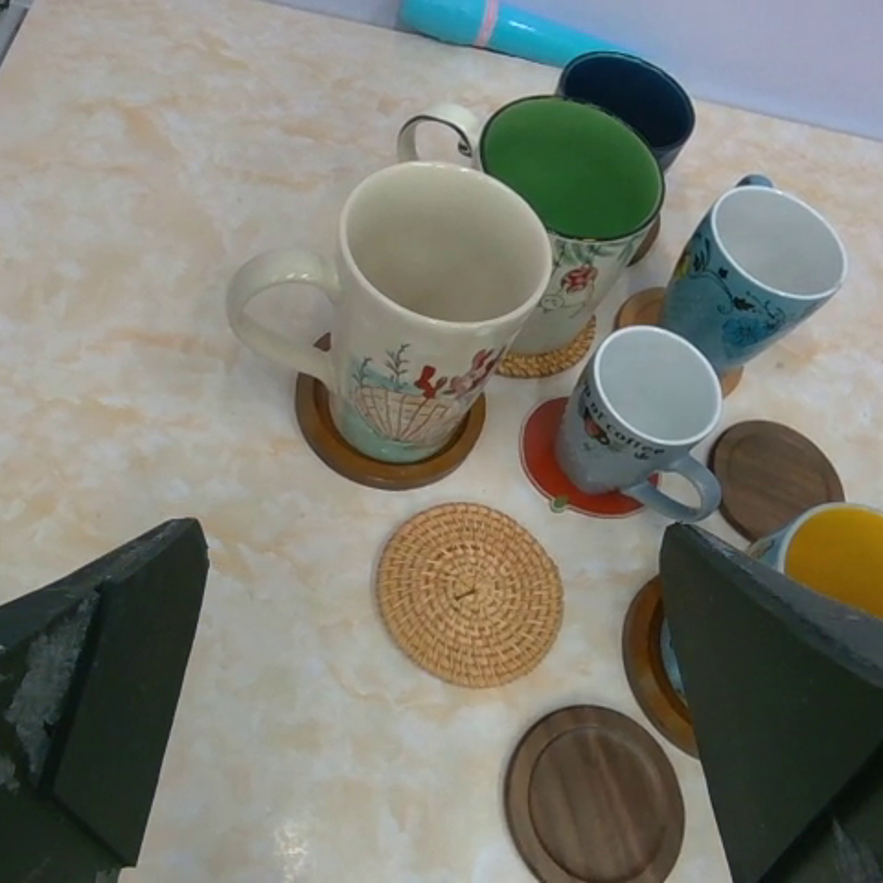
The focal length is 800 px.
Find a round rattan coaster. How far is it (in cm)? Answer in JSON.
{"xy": [470, 596], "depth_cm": 41.3}
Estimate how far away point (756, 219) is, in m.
0.463
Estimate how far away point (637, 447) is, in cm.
38.8
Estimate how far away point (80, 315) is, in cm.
45.1
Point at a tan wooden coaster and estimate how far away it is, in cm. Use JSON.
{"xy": [536, 366], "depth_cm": 49.2}
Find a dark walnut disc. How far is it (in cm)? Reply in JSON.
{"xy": [595, 804], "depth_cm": 37.7}
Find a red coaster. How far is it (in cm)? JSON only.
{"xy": [611, 504], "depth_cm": 45.7}
